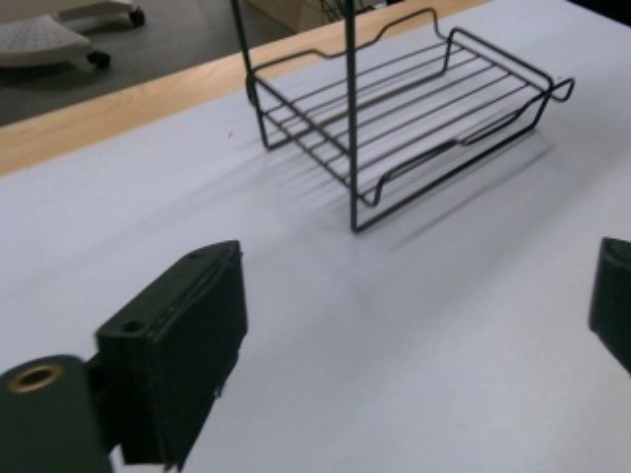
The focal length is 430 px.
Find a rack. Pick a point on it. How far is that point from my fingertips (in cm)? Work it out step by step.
Where the fingertips would meet: pixel (409, 265), depth ≈ 11.4 cm
Rack: pixel (397, 123), depth ≈ 35.2 cm
Forward = object depth - fingertip depth = 35.2 - 11.4 = 23.8 cm
Right of the fingertips ≈ 1.0 cm
Down from the fingertips ≈ -10.1 cm
Distance = √(forward² + right² + down²) = √(23.8² + 1.0² + (-10.1)²) = 25.9 cm
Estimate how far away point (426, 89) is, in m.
0.388
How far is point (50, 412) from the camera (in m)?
0.054
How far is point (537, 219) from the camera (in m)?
0.290
